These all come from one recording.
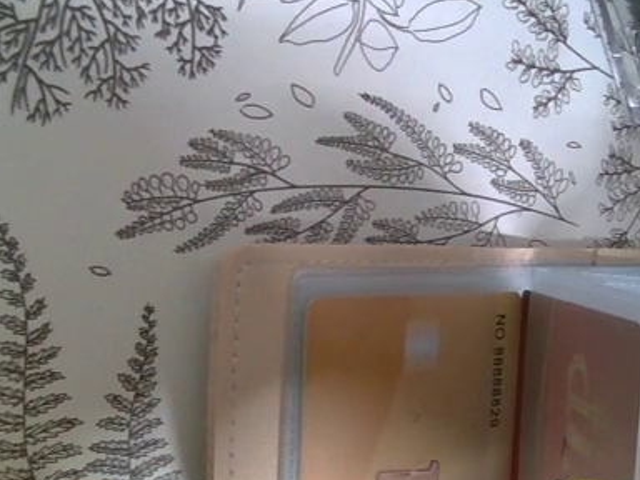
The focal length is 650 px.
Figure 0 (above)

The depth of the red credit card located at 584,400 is 12 cm.
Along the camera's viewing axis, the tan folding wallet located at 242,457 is 11 cm out.
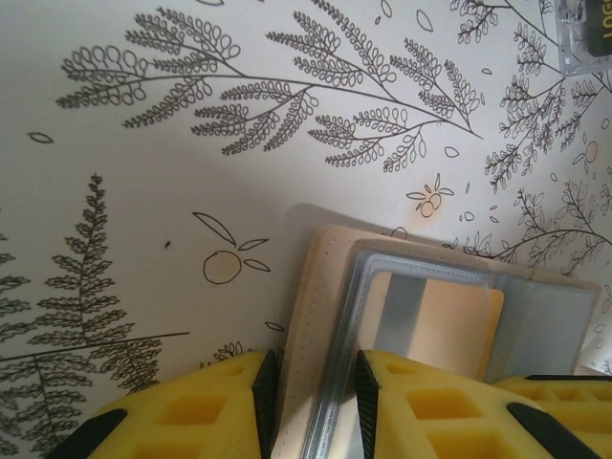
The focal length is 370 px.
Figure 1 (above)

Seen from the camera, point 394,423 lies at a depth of 6 cm.
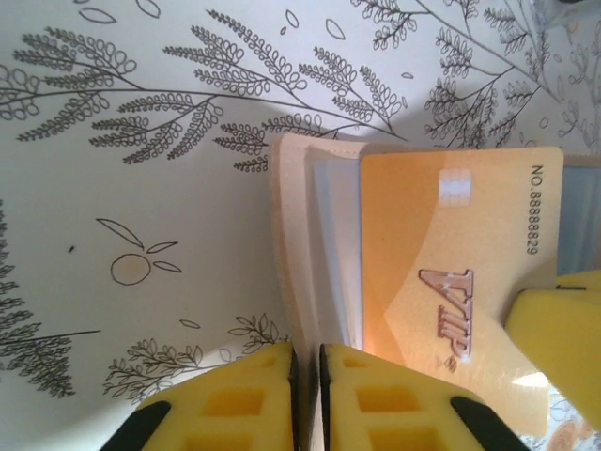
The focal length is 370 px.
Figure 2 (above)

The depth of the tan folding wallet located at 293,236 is 10 cm.
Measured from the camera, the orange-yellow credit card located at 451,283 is 11 cm away.
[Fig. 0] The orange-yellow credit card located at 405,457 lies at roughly 13 cm from the camera.
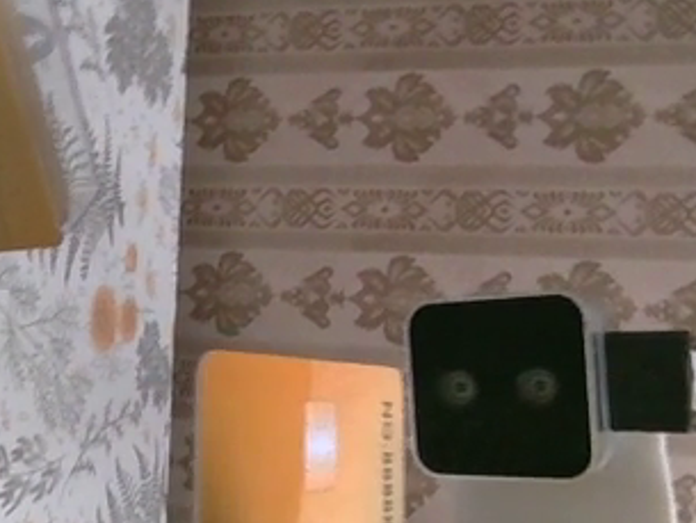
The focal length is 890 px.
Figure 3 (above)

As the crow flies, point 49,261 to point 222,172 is 30 cm.
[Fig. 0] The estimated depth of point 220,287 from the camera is 12 cm.
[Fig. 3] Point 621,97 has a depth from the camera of 68 cm.
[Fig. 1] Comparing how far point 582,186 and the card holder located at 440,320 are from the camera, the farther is point 582,186.
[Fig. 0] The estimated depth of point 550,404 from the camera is 13 cm.
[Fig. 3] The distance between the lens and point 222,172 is 72 cm.
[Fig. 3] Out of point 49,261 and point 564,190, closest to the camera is point 49,261.
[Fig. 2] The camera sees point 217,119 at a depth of 9 cm.
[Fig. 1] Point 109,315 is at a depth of 7 cm.
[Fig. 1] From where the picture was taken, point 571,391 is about 13 cm away.
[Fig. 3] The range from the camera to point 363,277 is 70 cm.
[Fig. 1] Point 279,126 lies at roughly 8 cm from the camera.
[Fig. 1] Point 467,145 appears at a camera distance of 12 cm.
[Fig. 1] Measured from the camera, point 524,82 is 12 cm away.
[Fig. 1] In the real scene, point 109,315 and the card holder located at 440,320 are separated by 9 cm, point to point.
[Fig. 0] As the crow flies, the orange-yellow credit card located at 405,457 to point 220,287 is 5 cm.
